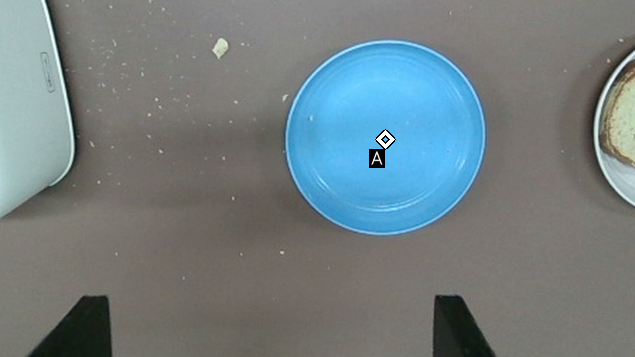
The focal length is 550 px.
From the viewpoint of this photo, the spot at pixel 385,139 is 562 millimetres away.
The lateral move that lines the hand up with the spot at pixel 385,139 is 88 millimetres right.
